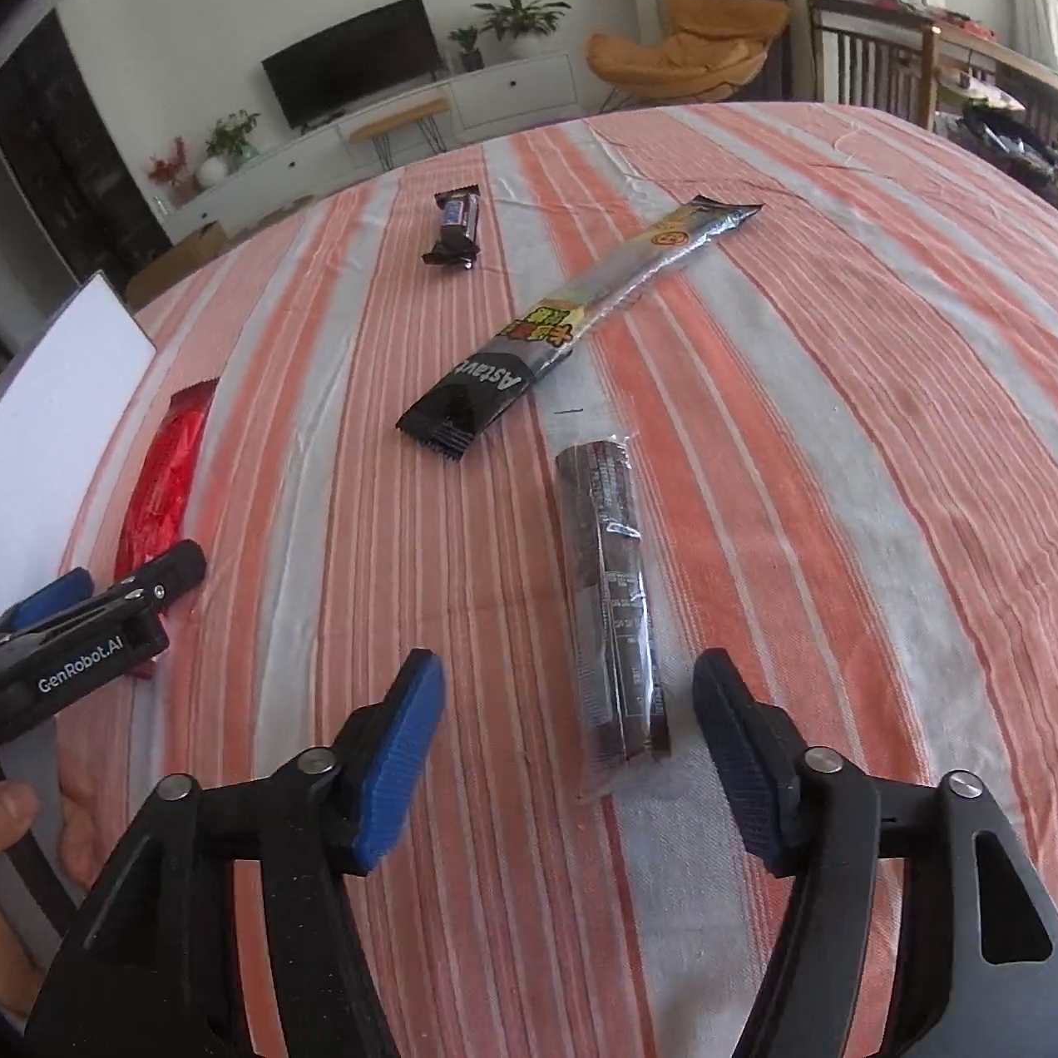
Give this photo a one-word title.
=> Snacks
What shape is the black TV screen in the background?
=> A wide rectangle
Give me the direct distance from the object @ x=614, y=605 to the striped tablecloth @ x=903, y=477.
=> about 0.106 m
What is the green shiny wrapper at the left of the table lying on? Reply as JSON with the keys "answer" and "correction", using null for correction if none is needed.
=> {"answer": "a striped cloth", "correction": "The shiny wrapper at the left is red, not green."}
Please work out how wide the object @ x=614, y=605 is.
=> about 0.019 m
